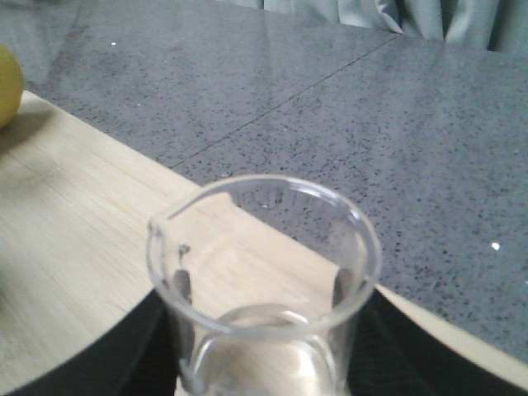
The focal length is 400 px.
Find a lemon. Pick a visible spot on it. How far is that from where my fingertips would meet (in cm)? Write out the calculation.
Where the fingertips would meet: at (269, 298), depth: about 11.7 cm
Lemon: at (11, 84), depth: about 24.8 cm
Forward = object depth - fingertip depth = 24.8 - 11.7 = 13.1 cm
Right of the fingertips: about -15.6 cm
Down from the fingertips: about -9.5 cm
Distance = sqrt(forward^2 + right^2 + down^2) = sqrt(13.1^2 + (-15.6)^2 + (-9.5)^2) = 22.5 cm
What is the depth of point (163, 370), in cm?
8.9
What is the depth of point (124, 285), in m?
0.159
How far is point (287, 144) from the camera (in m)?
0.271
